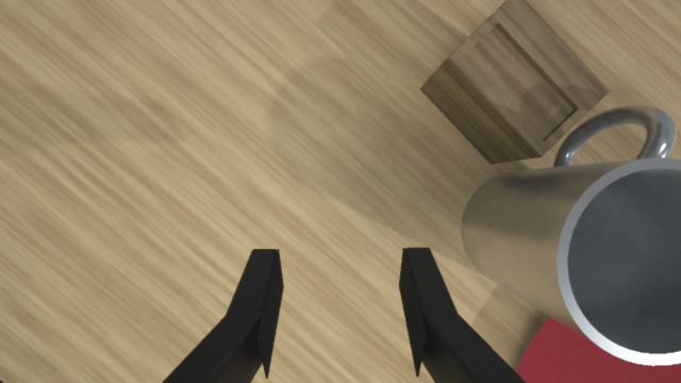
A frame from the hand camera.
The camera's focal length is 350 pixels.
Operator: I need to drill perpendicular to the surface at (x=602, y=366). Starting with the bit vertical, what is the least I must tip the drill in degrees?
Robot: 0
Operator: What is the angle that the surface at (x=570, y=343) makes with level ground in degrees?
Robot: 21
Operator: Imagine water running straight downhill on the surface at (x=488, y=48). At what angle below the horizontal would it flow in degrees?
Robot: 0
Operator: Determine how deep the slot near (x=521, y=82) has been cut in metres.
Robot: 0.004
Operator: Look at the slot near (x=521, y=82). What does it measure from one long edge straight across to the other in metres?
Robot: 0.025
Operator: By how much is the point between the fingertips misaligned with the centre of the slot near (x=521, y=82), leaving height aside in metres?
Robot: 0.129
